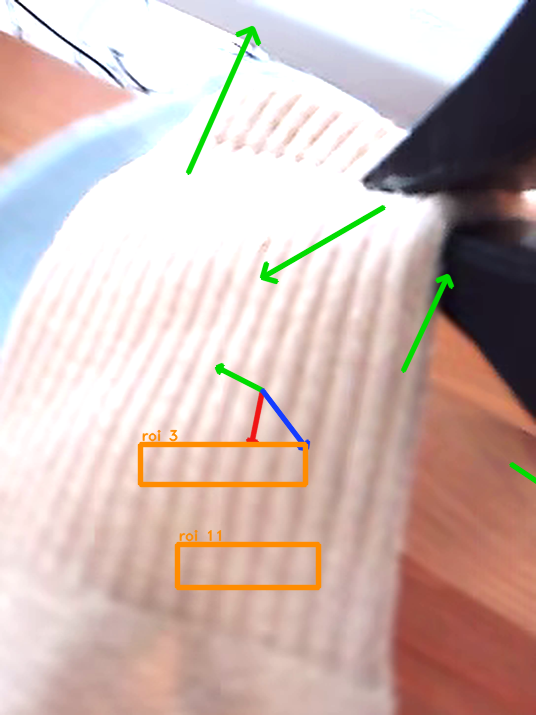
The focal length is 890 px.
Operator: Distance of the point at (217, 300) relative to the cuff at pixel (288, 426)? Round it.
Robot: 2 cm
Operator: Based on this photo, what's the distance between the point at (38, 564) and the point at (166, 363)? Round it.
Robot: 3 cm
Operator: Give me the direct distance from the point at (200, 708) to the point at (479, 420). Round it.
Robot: 14 cm
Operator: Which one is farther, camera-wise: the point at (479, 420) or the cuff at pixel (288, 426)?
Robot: the point at (479, 420)
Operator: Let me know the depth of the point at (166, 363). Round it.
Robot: 11 cm
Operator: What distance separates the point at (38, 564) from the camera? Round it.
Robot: 11 cm
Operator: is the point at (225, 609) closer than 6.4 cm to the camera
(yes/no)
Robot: no
